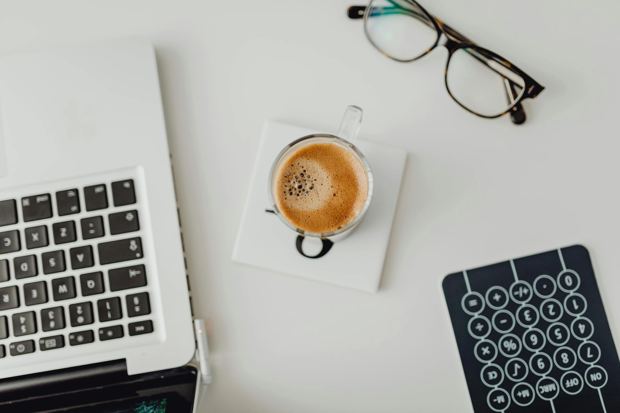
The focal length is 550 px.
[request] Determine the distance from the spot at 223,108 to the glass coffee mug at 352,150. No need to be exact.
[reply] Roughly 10 centimetres in a straight line.
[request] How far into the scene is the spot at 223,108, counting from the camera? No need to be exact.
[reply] It's about 38 centimetres away.
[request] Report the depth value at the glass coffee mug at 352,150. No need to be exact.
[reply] Estimated at 34 centimetres.
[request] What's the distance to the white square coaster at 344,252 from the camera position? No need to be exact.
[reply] Approximately 37 centimetres.
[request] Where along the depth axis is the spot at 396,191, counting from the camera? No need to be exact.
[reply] 37 centimetres from the camera.
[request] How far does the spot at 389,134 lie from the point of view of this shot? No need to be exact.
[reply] 38 centimetres, roughly.
